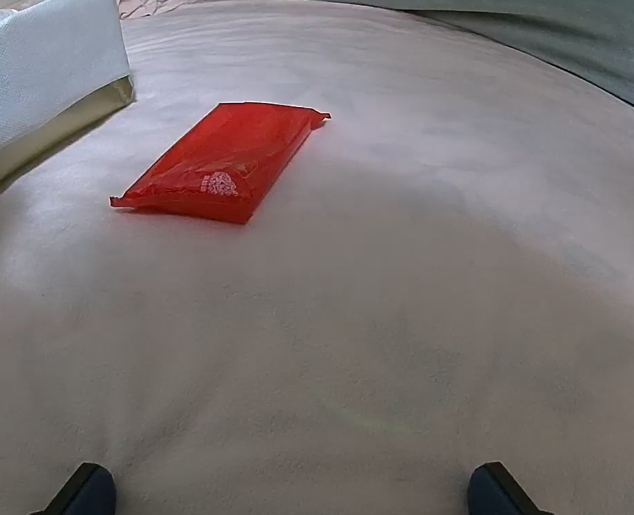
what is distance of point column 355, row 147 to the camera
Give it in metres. 0.209 metres.
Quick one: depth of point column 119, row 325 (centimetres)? 12.4 centimetres.
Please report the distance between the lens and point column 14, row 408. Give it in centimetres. 10.0 centimetres.
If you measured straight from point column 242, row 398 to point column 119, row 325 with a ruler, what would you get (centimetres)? 4.9 centimetres.
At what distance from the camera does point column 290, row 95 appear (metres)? 0.260 metres.
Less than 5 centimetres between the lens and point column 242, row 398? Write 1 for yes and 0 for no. 0
